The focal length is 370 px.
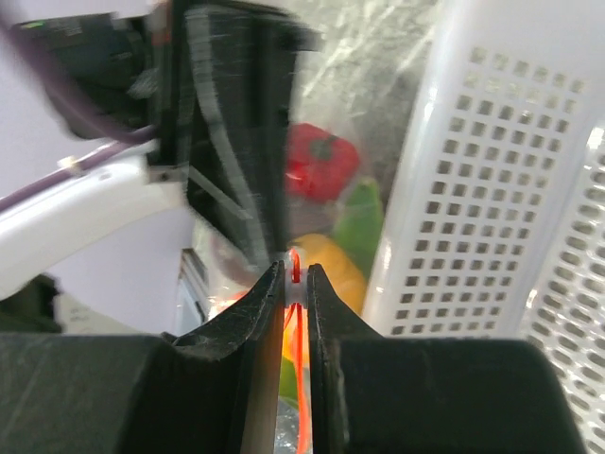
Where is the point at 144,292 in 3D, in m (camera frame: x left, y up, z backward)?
(0.373, -0.152, -0.831)

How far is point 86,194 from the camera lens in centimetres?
27.0

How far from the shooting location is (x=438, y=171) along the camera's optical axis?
0.599 ft

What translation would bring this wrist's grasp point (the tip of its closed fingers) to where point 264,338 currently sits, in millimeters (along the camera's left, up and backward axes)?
(5, -7, 65)

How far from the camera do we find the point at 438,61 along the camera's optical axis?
0.544 feet

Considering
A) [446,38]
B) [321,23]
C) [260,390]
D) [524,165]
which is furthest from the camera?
[321,23]

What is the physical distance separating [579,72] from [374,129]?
17.4cm

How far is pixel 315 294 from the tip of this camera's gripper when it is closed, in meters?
0.04

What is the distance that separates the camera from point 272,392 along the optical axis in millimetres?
102

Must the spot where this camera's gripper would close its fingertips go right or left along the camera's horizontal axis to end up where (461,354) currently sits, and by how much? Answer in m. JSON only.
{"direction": "right", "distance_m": 0.019}

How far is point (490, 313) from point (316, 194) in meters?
0.14

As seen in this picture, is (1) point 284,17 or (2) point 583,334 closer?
(1) point 284,17

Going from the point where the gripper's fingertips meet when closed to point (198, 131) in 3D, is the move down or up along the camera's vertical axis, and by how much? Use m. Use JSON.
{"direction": "up", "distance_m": 0.064}

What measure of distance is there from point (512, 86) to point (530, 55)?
1.5 centimetres

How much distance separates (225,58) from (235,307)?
0.11m

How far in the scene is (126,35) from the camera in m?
0.22

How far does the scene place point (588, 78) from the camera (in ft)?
0.63

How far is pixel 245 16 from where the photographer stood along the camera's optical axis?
0.15 meters

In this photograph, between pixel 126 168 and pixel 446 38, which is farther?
pixel 126 168

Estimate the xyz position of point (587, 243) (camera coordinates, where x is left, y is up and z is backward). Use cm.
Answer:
(-15.6, -1.0, -20.6)

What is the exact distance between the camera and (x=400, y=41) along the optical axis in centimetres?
31.6

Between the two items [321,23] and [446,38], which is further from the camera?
[321,23]

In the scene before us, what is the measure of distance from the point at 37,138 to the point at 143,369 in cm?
72.5

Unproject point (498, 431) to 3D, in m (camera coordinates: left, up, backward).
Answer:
(-0.015, -0.016, -0.029)

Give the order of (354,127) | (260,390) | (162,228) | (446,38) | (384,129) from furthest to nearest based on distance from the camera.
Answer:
(162,228) → (354,127) → (384,129) → (446,38) → (260,390)

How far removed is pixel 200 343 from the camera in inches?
2.78

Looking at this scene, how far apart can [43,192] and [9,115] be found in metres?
0.42
